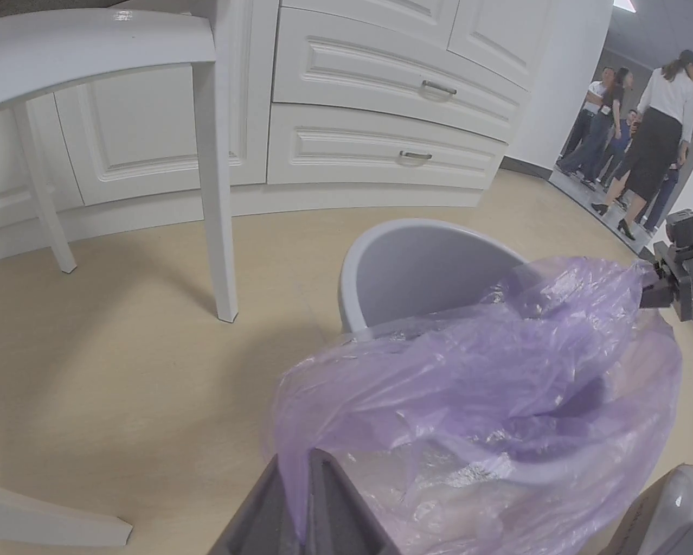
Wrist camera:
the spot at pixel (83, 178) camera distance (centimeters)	39
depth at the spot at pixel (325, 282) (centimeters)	54
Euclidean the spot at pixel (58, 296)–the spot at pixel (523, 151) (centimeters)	246
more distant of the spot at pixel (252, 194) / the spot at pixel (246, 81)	spot at pixel (252, 194)
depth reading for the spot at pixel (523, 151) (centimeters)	178
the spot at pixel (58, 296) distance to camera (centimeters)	35
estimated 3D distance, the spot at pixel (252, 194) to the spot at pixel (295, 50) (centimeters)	32
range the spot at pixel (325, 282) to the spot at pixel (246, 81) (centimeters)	41
